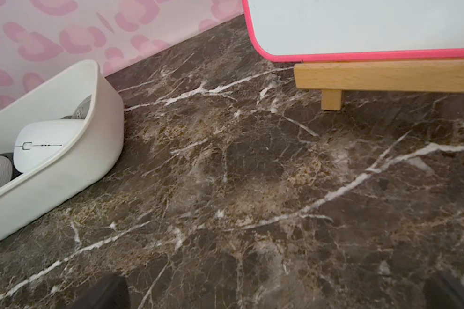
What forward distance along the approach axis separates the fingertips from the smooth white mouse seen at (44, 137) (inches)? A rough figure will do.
10 inches
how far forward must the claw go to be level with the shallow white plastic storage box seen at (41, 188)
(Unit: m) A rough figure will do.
0.20 meters
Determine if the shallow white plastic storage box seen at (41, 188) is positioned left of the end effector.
yes
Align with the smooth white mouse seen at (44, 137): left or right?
left
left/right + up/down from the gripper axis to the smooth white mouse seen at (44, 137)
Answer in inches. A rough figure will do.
10 inches left, then 4 inches down
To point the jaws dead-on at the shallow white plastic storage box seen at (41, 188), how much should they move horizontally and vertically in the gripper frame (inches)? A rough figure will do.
10 inches left, then 5 inches down
